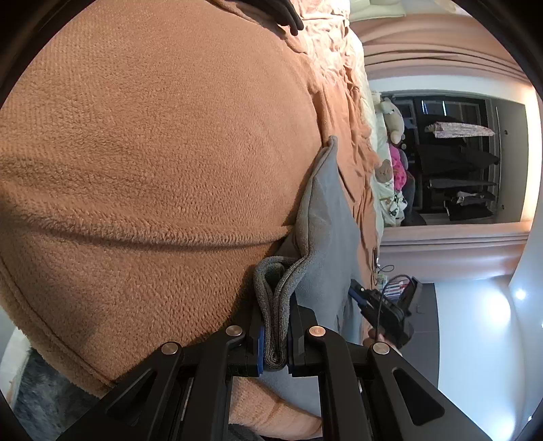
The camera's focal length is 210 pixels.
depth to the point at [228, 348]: 6.8 centimetres
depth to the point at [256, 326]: 8.1 centimetres
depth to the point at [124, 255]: 6.0 centimetres
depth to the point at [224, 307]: 10.2 centimetres
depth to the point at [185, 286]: 8.4 centimetres
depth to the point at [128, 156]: 6.1 centimetres
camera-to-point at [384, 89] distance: 110.7 centimetres
